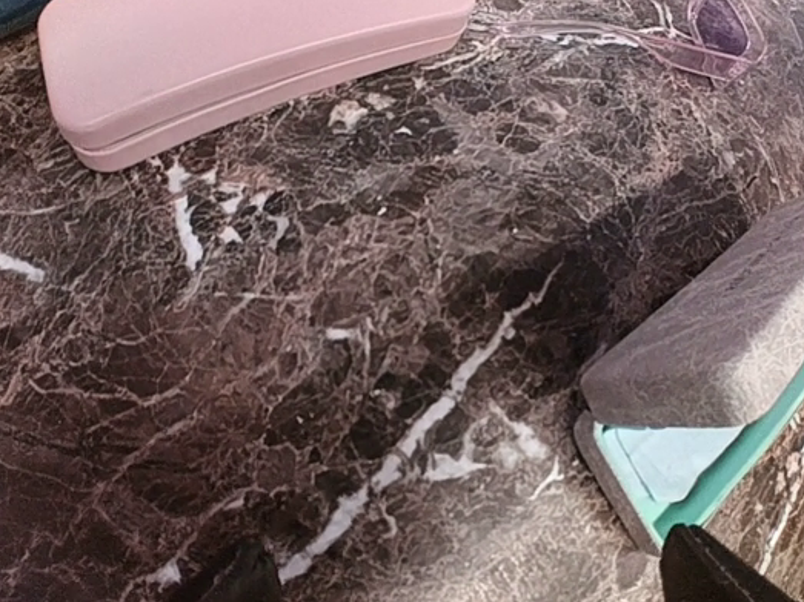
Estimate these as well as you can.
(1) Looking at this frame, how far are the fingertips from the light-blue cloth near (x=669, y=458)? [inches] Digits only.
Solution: 5
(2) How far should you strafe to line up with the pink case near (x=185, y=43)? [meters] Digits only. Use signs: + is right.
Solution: -0.09
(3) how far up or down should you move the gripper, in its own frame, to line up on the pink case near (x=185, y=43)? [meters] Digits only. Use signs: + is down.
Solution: -0.10
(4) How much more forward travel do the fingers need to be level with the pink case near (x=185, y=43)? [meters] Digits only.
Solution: 0.10
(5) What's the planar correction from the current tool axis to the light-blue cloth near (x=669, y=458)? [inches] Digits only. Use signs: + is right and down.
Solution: [3, 2]
